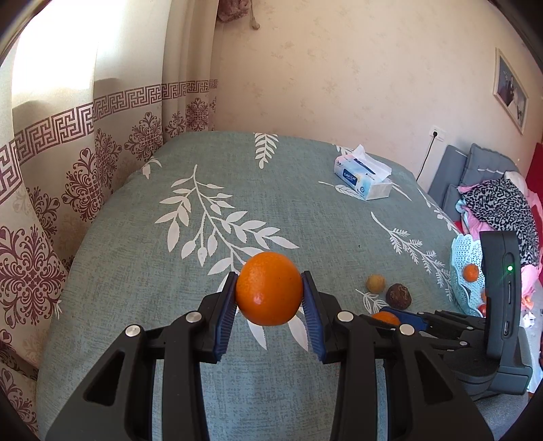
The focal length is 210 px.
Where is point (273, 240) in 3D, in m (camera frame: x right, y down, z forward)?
(0.005, 0.023, 0.297)

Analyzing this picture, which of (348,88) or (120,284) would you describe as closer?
(120,284)

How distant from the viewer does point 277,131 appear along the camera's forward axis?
1.121m

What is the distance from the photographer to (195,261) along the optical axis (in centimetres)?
25.0

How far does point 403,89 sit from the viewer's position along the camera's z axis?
0.908m

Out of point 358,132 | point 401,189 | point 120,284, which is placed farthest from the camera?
point 358,132

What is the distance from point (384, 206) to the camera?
1.350ft

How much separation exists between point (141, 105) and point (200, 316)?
1.721ft

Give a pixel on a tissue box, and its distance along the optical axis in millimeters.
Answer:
[362,176], 410 millimeters

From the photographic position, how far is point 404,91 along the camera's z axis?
91.6 centimetres

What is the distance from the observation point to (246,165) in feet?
1.479

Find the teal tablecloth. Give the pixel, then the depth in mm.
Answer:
(169, 271), 228 mm

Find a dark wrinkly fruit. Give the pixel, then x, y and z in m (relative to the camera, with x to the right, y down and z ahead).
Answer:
(399, 295), at (0.170, 0.094, 0.224)

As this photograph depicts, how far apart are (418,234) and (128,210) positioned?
0.548m

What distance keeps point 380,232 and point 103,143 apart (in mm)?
602

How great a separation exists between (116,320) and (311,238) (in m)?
0.281

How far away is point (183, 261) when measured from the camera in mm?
244

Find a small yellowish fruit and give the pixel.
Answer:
(376, 283)

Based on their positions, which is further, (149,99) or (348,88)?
(348,88)

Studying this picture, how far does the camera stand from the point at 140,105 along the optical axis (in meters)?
0.373

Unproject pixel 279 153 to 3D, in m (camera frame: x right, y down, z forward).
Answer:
(0.026, -0.176, 0.502)
